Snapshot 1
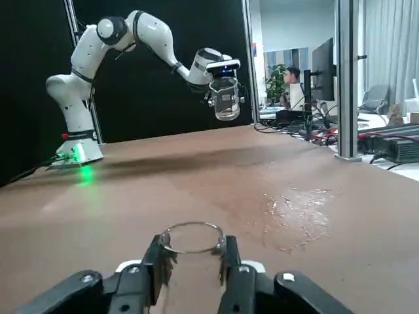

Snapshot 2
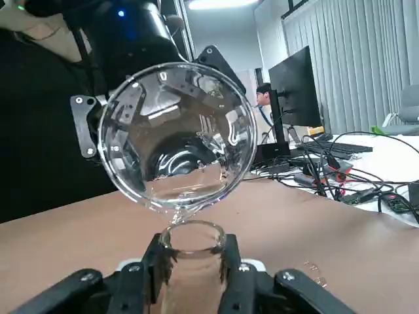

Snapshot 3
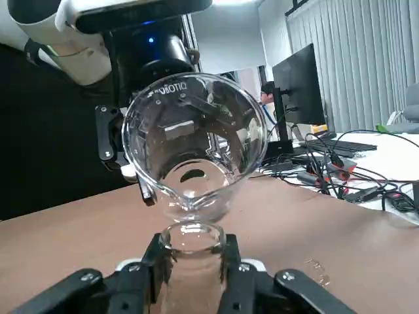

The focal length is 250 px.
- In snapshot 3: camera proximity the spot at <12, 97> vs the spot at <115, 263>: the spot at <115, 263>
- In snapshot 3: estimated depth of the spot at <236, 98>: 19.2 centimetres
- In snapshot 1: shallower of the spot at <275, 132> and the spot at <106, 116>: the spot at <275, 132>
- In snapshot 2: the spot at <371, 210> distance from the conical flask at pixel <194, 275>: 57.1 centimetres
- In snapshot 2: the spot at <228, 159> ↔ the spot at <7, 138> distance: 133.1 centimetres
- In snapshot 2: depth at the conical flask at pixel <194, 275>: 12.1 centimetres
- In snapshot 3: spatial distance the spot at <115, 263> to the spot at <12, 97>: 102.3 centimetres
